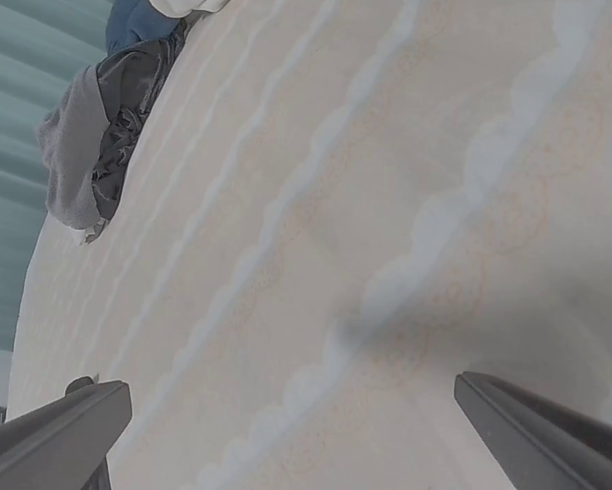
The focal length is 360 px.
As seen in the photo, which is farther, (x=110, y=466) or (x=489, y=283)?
(x=110, y=466)

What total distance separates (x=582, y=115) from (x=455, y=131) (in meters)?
0.04

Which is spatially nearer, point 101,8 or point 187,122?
point 187,122

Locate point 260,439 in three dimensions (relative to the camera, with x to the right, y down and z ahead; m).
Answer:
(-0.020, 0.088, 0.153)

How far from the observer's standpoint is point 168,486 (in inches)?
7.74

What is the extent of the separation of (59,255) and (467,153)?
0.88 metres

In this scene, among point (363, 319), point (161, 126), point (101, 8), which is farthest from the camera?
point (101, 8)

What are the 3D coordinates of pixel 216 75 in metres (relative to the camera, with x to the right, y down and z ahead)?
(-0.080, -0.151, 0.294)

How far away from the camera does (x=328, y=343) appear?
0.14 meters

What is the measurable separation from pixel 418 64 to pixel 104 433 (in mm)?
166

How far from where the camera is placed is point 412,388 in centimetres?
11.1

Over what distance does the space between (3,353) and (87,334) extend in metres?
2.78

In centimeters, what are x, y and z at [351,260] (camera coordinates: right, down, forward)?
(1.8, 0.6, 14.0)

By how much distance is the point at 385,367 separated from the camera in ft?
0.39

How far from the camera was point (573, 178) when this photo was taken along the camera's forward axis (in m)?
0.09

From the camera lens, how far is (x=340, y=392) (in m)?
0.13

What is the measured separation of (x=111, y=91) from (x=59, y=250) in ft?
1.74

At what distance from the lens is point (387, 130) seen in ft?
0.46

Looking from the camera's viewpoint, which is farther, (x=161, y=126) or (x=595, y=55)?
(x=161, y=126)

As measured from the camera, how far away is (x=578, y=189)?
85mm

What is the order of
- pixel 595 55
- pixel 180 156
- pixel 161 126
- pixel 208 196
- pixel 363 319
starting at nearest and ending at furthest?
pixel 595 55
pixel 363 319
pixel 208 196
pixel 180 156
pixel 161 126

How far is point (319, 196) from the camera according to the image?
0.532 feet

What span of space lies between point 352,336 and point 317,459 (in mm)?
50
